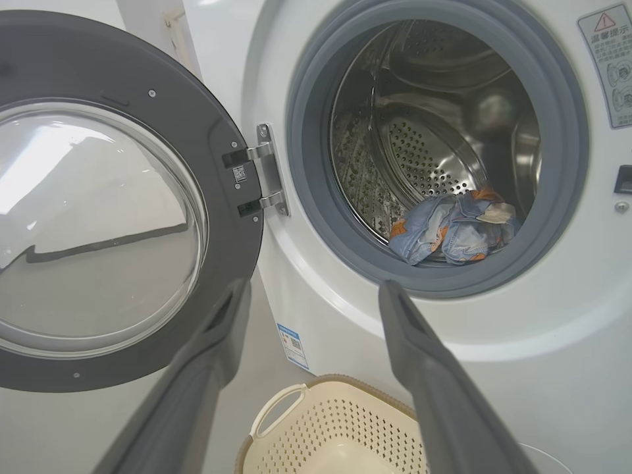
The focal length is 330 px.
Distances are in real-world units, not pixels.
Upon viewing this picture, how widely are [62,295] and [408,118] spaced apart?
26.99 inches

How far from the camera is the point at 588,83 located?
239 millimetres

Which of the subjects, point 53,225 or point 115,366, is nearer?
point 53,225

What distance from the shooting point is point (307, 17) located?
36.2cm

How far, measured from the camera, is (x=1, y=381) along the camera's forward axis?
0.365m

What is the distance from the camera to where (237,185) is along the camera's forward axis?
18.13 inches

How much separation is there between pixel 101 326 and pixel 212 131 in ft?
0.973

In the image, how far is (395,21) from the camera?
0.309 m

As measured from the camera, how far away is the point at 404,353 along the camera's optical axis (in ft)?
0.263

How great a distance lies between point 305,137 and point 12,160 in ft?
1.085

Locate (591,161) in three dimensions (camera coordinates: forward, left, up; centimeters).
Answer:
(25.6, -21.4, 5.9)

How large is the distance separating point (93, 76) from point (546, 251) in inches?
19.55

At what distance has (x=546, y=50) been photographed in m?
0.245

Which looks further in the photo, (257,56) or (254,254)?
(254,254)

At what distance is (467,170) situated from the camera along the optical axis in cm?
66.4

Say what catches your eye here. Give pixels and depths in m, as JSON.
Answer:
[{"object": "grey seal", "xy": [566, 164], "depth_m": 0.265}]

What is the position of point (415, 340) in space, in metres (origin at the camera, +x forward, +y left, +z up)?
(0.078, -0.024, -0.026)

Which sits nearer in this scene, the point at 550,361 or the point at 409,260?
the point at 550,361
